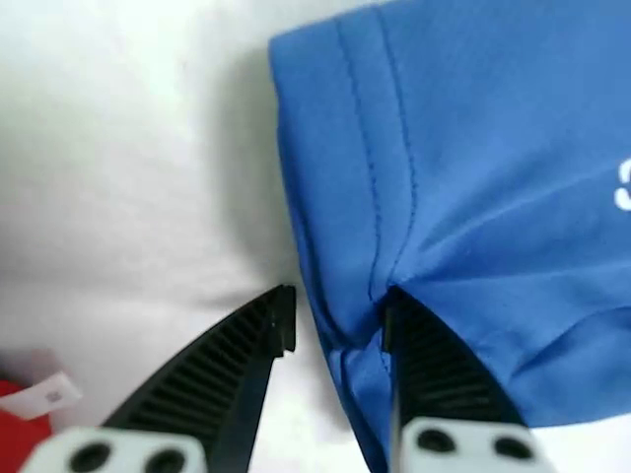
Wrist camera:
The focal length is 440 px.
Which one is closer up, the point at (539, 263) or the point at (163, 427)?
the point at (163, 427)
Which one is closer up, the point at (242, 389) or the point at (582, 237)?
the point at (242, 389)
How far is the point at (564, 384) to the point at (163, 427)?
13.0 cm
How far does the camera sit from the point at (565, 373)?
14.8 cm
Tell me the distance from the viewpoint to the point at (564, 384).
14.8 cm
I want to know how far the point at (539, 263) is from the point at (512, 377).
4.3 cm
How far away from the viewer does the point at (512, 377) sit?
14.9 cm
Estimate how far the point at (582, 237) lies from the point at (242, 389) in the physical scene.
10.3 cm
